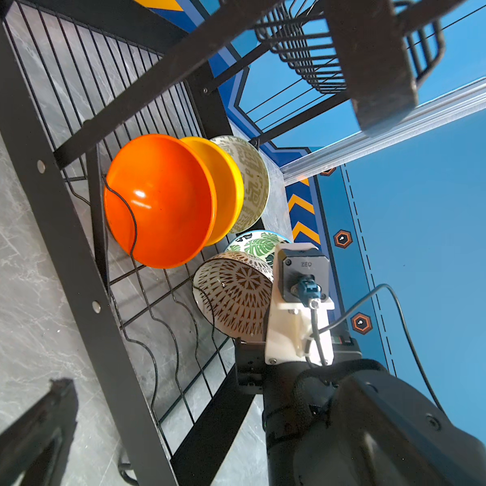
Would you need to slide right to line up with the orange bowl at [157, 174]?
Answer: no
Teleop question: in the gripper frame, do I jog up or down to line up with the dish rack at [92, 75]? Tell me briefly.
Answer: It's up.
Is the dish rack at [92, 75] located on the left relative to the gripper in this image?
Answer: yes
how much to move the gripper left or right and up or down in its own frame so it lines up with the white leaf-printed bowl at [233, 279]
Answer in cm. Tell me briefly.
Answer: The gripper should go 3cm right and 11cm down.
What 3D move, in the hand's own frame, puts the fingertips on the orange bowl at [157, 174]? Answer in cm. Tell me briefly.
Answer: Move 5cm left, 2cm up and 20cm forward.
